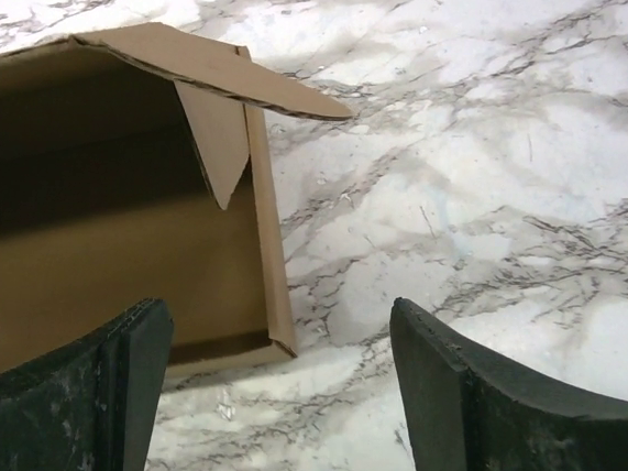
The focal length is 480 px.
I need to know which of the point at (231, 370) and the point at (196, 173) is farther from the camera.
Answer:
point at (196, 173)
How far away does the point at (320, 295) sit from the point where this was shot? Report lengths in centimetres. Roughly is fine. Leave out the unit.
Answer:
29
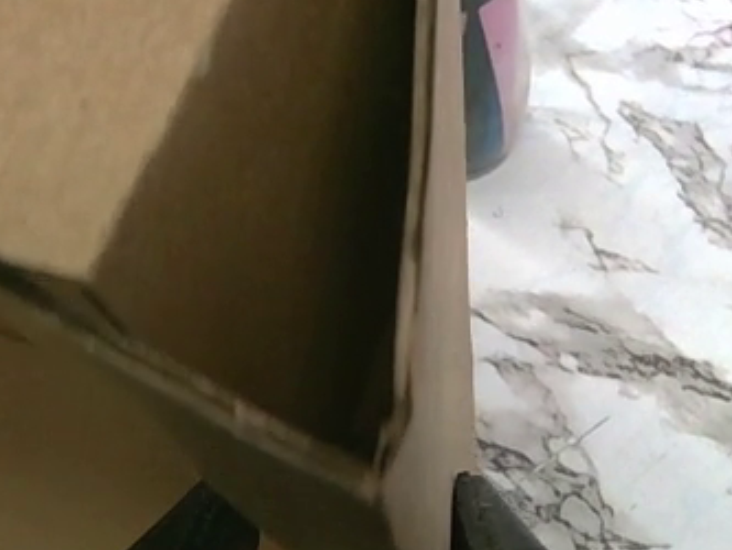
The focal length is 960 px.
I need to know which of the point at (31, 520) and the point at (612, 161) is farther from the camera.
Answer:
point at (612, 161)
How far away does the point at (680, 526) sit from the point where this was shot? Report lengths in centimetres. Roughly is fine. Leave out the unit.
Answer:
24
